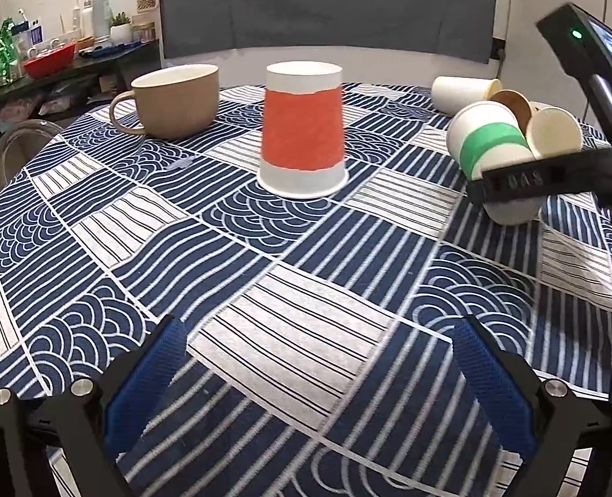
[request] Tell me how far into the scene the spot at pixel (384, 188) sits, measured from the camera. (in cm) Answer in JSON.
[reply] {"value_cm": 25.6}
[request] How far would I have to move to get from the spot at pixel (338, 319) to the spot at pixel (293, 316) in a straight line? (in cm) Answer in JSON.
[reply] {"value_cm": 2.2}
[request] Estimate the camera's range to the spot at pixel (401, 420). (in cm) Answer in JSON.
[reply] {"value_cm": 12.1}
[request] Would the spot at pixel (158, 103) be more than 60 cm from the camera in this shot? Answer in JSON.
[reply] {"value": false}
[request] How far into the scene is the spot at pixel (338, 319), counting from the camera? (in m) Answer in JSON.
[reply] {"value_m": 0.161}
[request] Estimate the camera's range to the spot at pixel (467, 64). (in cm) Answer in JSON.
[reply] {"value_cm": 98.4}
